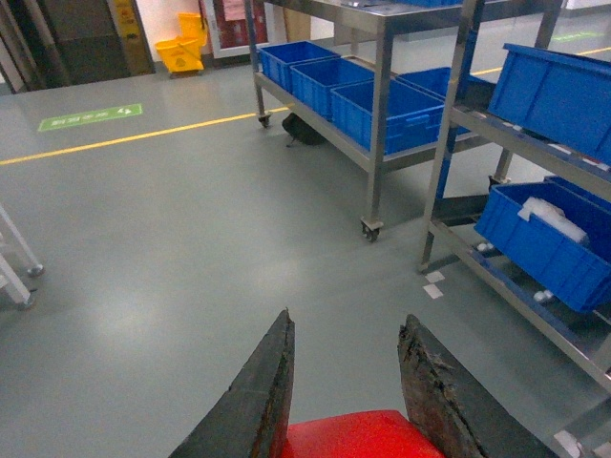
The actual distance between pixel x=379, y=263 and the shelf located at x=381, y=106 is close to 63 cm.
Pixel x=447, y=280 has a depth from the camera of 151 cm.
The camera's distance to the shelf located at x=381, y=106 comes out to 132 cm.
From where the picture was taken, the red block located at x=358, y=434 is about 8 cm away.
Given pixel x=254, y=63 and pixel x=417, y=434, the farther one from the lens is pixel x=254, y=63.
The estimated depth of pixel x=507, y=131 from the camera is 99 cm.
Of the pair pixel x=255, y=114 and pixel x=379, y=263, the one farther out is pixel x=255, y=114.
